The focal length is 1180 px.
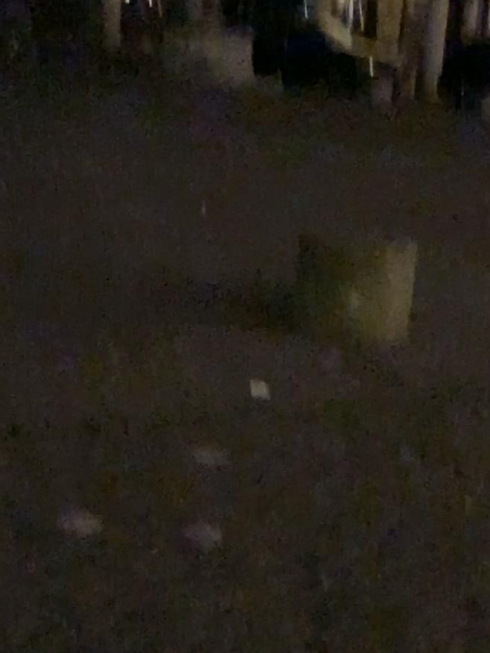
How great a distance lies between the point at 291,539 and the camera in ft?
9.14

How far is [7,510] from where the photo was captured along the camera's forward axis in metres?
2.83

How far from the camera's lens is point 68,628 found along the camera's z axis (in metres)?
2.33

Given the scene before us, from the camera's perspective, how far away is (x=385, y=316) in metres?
4.61

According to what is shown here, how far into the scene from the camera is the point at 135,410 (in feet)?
11.7

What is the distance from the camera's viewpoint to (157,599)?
2458mm

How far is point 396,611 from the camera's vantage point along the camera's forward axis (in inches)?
97.5

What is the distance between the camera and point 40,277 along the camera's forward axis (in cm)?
486

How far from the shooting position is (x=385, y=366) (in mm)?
4156
